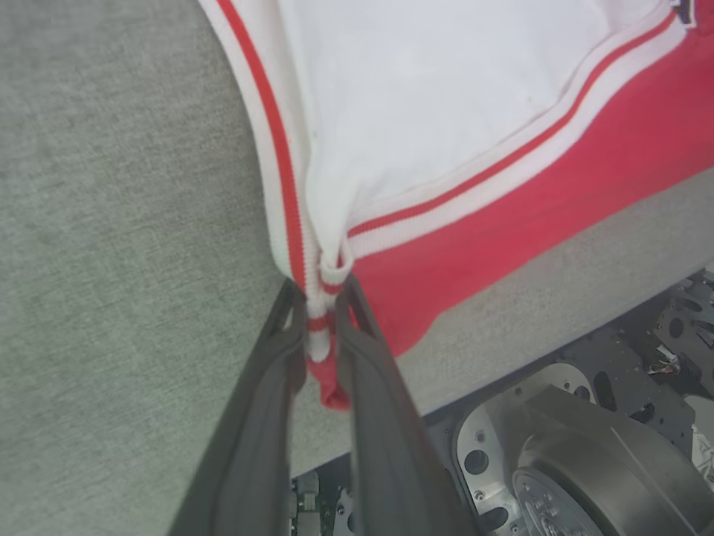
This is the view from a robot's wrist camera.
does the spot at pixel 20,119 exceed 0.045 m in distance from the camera Yes
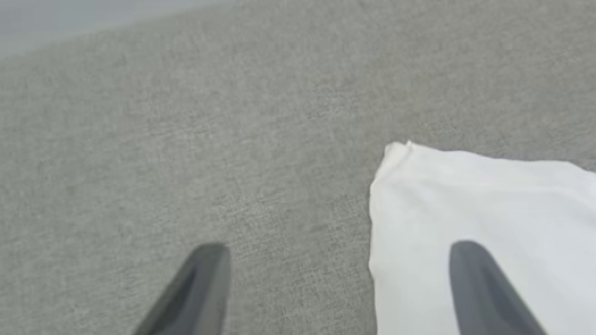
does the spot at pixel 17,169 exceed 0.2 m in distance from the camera Yes
